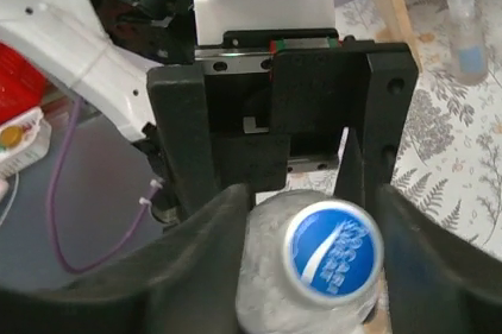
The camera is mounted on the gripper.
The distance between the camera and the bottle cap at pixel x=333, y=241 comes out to 11.9 cm.
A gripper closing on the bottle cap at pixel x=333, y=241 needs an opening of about 2.6 cm.
